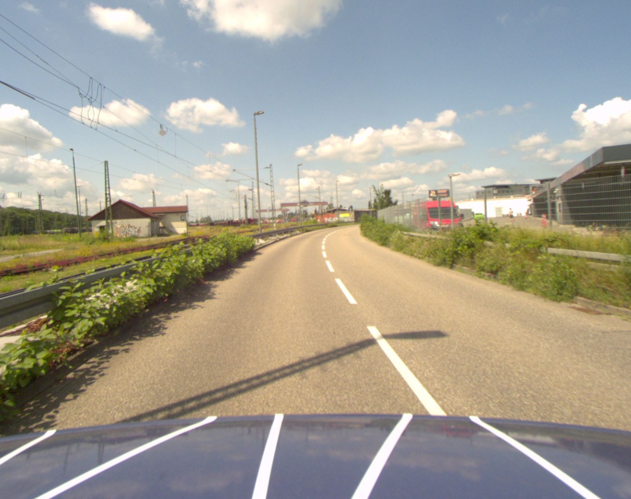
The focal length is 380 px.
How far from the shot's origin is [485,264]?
10385 mm

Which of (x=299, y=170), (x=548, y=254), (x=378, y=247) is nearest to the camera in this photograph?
(x=548, y=254)

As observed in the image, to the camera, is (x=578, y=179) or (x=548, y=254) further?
(x=578, y=179)

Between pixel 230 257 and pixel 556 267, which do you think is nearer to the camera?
pixel 556 267

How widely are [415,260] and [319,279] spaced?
576cm

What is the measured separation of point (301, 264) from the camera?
14509 mm

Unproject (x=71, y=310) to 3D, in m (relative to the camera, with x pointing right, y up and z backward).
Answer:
(-3.07, -0.76, -4.53)

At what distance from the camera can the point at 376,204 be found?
2160 inches

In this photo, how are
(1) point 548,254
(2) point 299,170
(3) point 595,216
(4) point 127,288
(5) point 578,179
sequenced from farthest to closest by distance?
(2) point 299,170 → (5) point 578,179 → (3) point 595,216 → (1) point 548,254 → (4) point 127,288

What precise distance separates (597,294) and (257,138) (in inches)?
1023

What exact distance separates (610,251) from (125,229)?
210 feet

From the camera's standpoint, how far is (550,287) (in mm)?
7516

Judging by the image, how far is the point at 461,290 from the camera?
935 centimetres

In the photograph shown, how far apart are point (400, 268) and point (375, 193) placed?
43139mm

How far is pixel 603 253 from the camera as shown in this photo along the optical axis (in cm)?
732

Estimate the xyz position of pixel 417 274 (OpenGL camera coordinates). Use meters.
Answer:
(2.97, -0.71, -11.85)

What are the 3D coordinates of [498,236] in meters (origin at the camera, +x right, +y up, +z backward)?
(4.99, 0.40, -11.06)

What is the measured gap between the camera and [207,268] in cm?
967

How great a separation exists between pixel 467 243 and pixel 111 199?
58113mm

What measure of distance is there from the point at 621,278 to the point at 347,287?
5.17m

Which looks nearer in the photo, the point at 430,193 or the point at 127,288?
the point at 127,288

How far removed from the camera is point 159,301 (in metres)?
6.42

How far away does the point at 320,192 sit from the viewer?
68.5 meters
